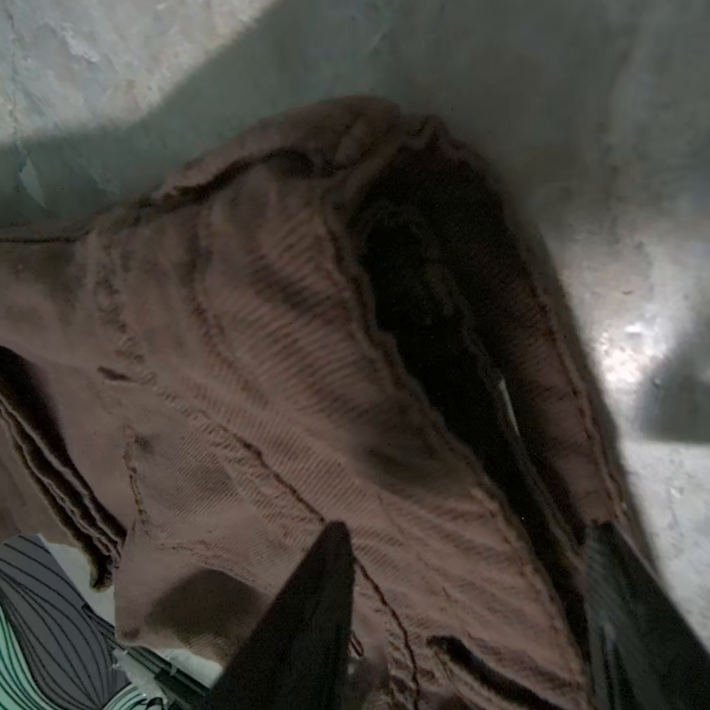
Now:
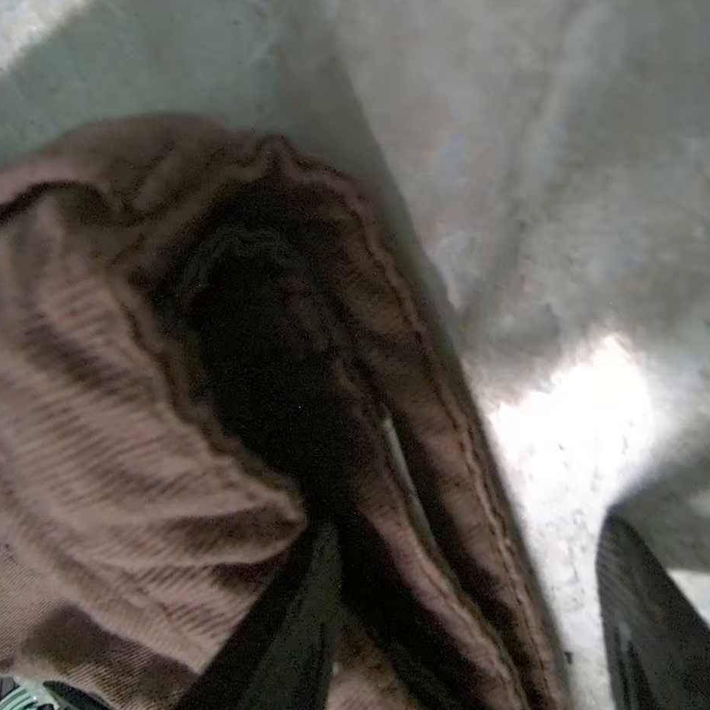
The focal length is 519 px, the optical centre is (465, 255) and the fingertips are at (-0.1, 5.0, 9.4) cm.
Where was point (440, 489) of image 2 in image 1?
[557, 454]
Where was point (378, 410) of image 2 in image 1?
[495, 373]
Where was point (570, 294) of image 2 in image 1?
[661, 229]
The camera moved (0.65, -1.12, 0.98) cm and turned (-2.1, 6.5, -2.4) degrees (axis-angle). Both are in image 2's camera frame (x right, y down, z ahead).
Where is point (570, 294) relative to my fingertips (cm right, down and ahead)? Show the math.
Same point in image 1: (661, 229)
Lens distortion: small
Without the rotation = (661, 229) rotated by (2.1, -6.5, 2.4) degrees = (598, 218)
Disparity in y = 218 − 294 = -76 px
Pixels from centre = 218 − 255 = -37 px
Depth = (focal length × move down − pixels from centre × move ahead) / disparity = (519 × (-1.12) − (-37) × 0.98) / (-76) = (-581.28 − (-36.26)) / (-76) = -545.02 / (-76) = 7.2 cm
Right of the camera = (x − centre x) × depth / focal length = (570 − 465) × 7.2 / 519 = 1.5 cm
Down from the camera = (y − centre y) × depth / focal length = (294 − 255) × 7.2 / 519 = 0.5 cm
From the fingertips = (right, down, depth) − fingertips = (1.5, 0.5, 7.2) − (-0.1, 5.0, 9.4) = (1.6, -4.5, -2.2) cm
Between the fingers? no
